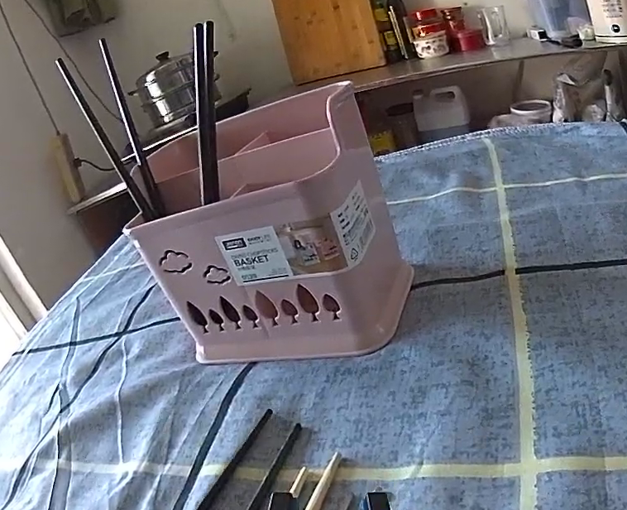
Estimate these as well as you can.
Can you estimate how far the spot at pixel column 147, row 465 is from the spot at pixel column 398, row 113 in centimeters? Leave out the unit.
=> 142.8
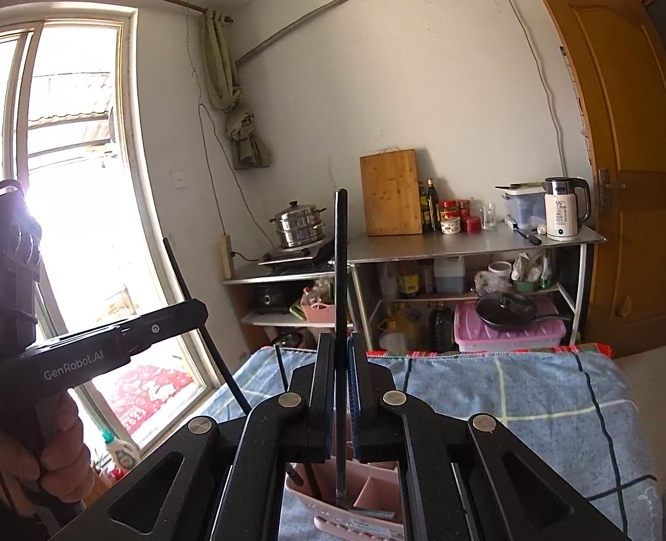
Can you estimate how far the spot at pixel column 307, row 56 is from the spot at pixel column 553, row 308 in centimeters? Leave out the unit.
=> 190.8
